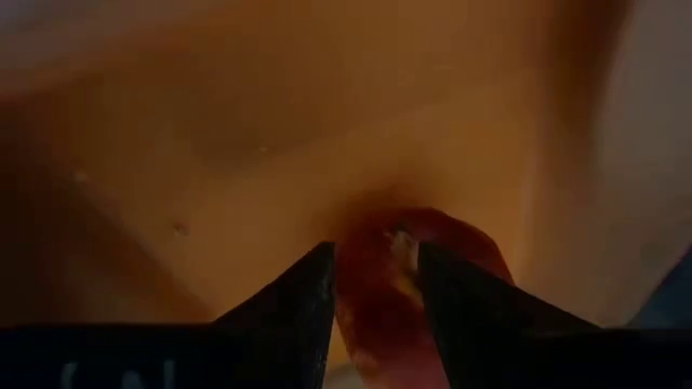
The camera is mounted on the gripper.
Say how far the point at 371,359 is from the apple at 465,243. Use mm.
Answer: 55mm
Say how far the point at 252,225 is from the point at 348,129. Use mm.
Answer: 56mm
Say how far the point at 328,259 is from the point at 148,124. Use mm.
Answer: 69mm
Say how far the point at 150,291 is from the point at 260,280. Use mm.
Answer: 46mm
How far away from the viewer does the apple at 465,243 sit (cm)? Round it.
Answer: 13cm
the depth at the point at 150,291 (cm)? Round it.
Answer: 15cm
